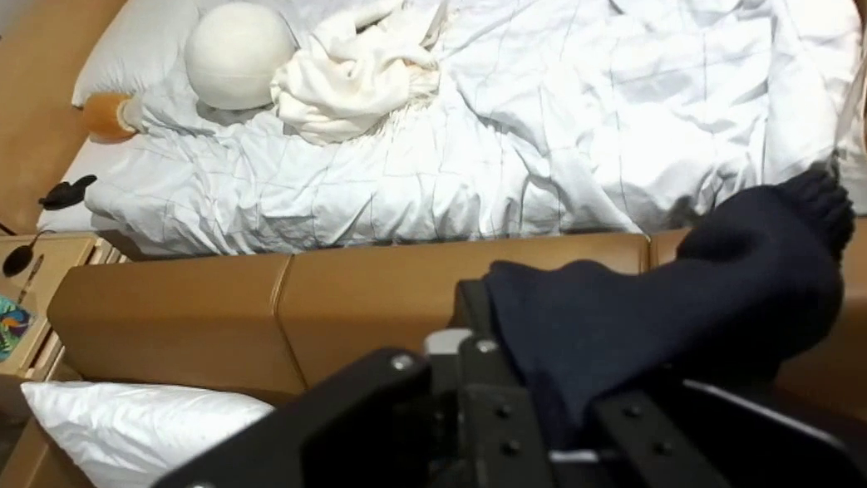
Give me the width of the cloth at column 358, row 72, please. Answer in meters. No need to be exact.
Approx. 0.5 metres.
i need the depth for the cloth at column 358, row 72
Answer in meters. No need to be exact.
Approx. 1.5 metres.
